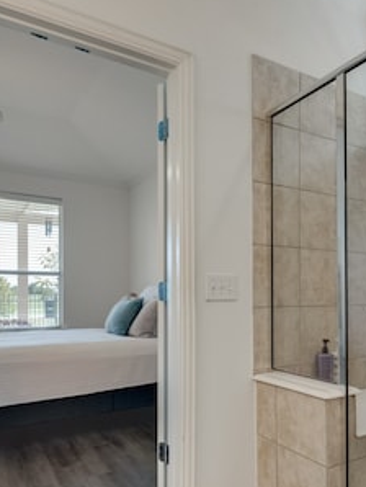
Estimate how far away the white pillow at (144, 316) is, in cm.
358.9
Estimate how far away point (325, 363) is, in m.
2.035
